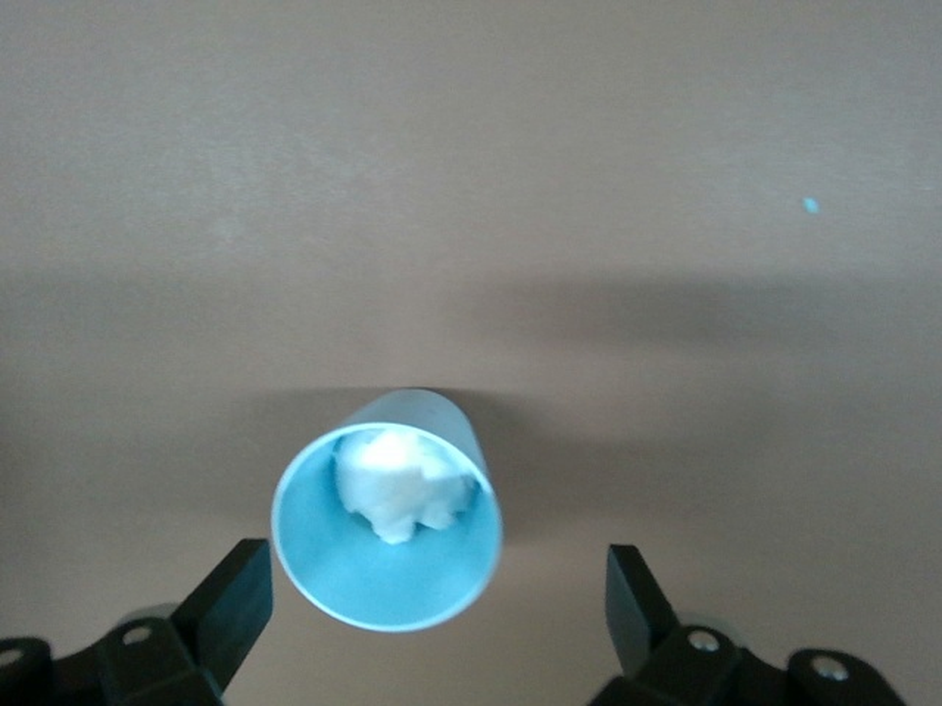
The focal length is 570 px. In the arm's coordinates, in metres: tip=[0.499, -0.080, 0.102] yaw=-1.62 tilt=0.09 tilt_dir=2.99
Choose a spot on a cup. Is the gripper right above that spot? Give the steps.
Cup: at (374, 584)
Where the gripper would land: (451, 482)
Gap right in the image: about -0.029 m
Gap up in the image: about -0.031 m
Image right, in the arm's axes = (cos(yaw), sin(yaw)) = (cos(-1.62), sin(-1.62)) = (-0.049, -0.999)
Image up, in the arm's axes = (-sin(yaw), cos(yaw)) = (0.999, -0.049)
Move = gap right * image right + gap up * image up = -0.029 * (-0.049, -0.999) + (-0.031) * (0.999, -0.049) = (-0.030, 0.030) m
Target = tip + move = (0.499, -0.080) + (-0.030, 0.030) = (0.469, -0.050) m
Length of the move = sqrt((-0.030)^2 + 0.030^2) = 0.042 m
Lined up (within 0.02 m)? 0.042 >= 0.02, so no
